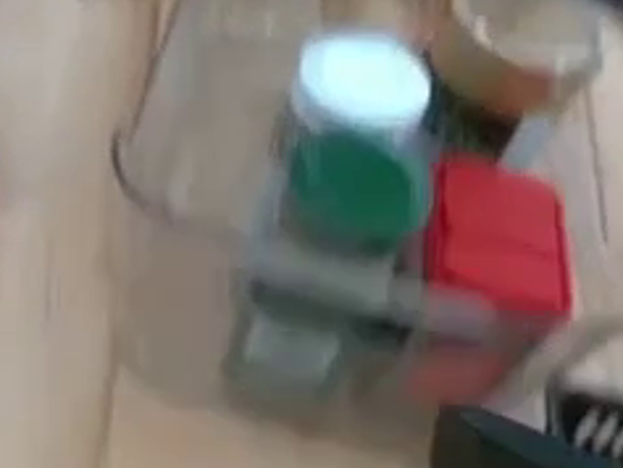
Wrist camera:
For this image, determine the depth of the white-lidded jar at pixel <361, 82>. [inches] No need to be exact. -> 12 in from the camera.
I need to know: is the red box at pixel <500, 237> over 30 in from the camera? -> no
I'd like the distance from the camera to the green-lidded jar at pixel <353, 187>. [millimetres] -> Maybe 264 mm.
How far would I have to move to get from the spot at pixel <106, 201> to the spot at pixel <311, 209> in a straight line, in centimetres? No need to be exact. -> The distance is about 15 cm.
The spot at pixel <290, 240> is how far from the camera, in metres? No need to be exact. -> Maybe 0.26 m.
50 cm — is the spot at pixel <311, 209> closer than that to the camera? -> yes
